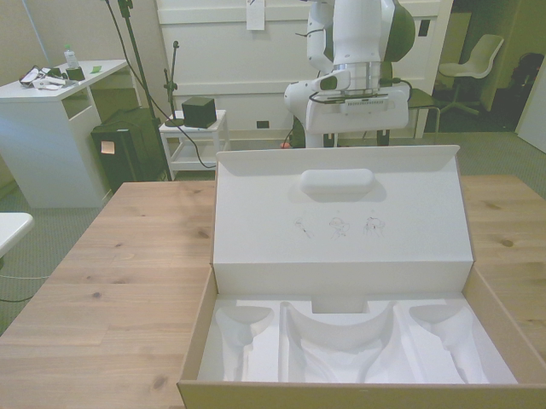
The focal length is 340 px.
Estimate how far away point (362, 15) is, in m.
0.567
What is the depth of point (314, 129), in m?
0.659
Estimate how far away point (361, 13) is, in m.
0.566
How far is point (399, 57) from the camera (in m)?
0.681
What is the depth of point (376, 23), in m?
0.577
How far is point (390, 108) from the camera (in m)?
0.645
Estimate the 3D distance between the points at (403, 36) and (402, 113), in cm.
15.0
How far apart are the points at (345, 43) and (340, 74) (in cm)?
5.2
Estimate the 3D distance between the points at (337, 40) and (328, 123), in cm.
14.6
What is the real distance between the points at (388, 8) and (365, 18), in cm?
16.1
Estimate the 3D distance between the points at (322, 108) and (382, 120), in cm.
12.1
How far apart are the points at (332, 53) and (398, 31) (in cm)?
13.2
